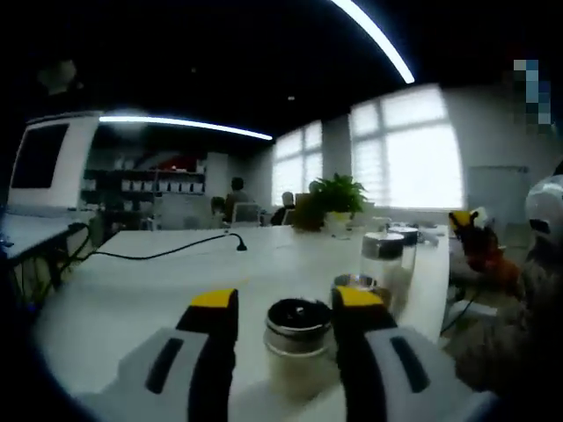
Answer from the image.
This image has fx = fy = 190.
How far into the scene is the surface at (373, 301), counting from the camera? Give it in m. roughly 0.09 metres
Please identify which of the surface at (409, 203) and the surface at (135, 141) is nearest the camera. the surface at (409, 203)
Compared with the surface at (256, 131), is the surface at (356, 301) farther from the camera? no
Tell me the distance from the viewpoint to the surface at (425, 150). Give it in m. roughly 1.85 metres
distance camera the surface at (170, 199)
Give it in m. roughly 1.30 metres
